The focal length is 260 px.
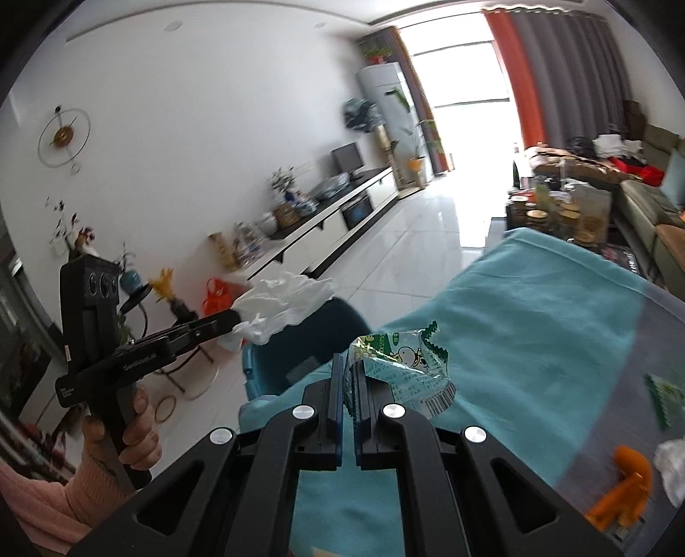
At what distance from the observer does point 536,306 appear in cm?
21.9

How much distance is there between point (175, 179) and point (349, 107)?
7.186 feet

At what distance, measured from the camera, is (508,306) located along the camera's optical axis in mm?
235

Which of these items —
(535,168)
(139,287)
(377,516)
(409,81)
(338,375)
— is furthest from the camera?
(409,81)

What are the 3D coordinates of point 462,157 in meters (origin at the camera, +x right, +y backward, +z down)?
(1.722, -3.183, -2.037)

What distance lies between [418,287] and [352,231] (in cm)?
96.0

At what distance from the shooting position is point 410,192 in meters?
2.931

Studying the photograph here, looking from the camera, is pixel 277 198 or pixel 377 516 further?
pixel 277 198

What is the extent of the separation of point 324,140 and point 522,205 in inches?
84.90

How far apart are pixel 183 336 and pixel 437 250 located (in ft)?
5.981

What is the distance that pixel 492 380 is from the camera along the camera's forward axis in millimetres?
187

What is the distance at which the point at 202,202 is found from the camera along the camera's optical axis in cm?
155.4

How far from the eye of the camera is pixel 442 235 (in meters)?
1.942

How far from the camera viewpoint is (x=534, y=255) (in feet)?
0.904

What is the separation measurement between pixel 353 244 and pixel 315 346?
6.246 ft

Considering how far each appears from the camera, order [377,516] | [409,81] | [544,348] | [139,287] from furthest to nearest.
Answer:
[409,81] → [139,287] → [544,348] → [377,516]

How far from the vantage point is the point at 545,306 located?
214mm

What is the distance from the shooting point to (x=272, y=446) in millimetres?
62

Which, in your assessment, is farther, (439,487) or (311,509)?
(311,509)

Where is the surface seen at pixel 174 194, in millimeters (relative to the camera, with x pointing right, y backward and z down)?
(-1129, -1392, -683)

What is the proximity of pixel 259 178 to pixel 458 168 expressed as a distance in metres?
2.870

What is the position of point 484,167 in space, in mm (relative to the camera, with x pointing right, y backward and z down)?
(1931, -2941, -1786)

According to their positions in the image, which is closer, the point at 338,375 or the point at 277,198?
the point at 338,375
